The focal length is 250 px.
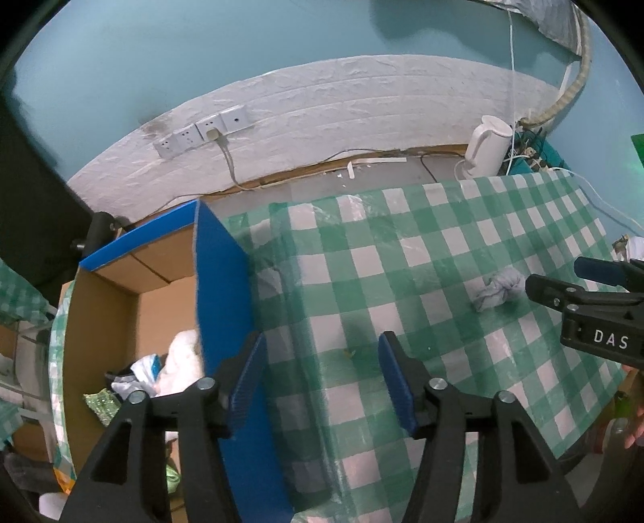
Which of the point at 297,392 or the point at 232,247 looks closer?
the point at 297,392

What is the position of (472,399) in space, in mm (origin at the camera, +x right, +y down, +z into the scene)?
(54, 45, 66)

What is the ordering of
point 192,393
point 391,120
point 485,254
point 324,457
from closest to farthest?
point 192,393 < point 324,457 < point 485,254 < point 391,120

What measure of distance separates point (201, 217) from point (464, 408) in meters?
0.214

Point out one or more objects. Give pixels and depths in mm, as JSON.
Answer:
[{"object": "white kettle", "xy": [485, 147], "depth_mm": 589}, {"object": "crumpled grey cloth", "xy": [497, 290], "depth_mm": 219}, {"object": "box", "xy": [219, 290], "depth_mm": 188}, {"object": "checked tabletop", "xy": [403, 258], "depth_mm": 266}]

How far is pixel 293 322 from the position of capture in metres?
0.239

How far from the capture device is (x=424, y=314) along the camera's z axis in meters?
0.239

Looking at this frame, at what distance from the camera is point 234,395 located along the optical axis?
0.071 metres

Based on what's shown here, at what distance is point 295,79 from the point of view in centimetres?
53.2

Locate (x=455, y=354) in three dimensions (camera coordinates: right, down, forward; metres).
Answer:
(0.139, 0.086, 0.217)

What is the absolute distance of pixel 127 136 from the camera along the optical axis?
527 millimetres

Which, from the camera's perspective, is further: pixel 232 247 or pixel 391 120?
pixel 391 120

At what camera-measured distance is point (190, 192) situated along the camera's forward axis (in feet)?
2.700

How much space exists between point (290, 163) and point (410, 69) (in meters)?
0.524

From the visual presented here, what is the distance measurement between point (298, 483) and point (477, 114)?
3.610 ft

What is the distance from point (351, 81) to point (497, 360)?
0.740 m

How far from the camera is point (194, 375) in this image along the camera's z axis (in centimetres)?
14.8

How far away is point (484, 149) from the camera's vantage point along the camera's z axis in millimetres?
598
